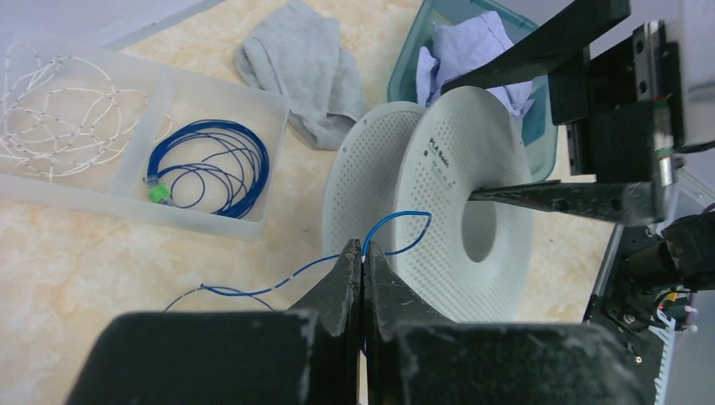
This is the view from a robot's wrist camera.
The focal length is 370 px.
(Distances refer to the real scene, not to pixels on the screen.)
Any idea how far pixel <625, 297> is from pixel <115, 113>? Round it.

72 cm.

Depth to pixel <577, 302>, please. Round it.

51 cm.

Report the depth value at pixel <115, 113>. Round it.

42 cm.

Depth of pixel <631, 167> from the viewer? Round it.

19 cm.

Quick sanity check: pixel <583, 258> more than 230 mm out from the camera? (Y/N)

Y.

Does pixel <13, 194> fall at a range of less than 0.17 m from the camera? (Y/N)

N.

